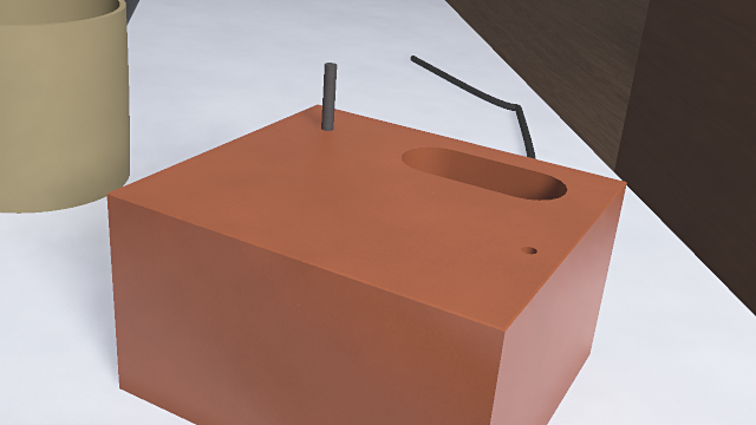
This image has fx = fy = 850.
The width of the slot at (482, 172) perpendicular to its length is 0.026 meters.
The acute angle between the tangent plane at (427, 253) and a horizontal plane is 0 deg.
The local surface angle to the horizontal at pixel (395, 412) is 90 deg.
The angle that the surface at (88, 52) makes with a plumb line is 1 deg.
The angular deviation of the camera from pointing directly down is 65 deg.
